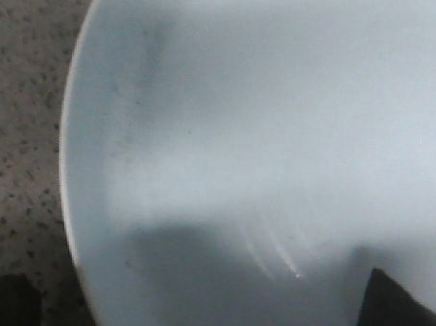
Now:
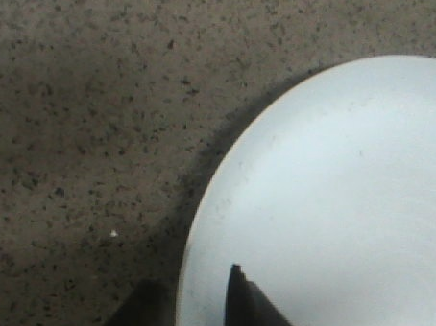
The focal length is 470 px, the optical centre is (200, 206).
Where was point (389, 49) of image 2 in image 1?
out of view
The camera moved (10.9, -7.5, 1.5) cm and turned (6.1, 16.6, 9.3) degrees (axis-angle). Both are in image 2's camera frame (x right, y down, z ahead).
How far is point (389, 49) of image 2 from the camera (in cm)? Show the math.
Same point in image 1: out of view, so can't triangulate
Depth by eye ~ 19.2 cm
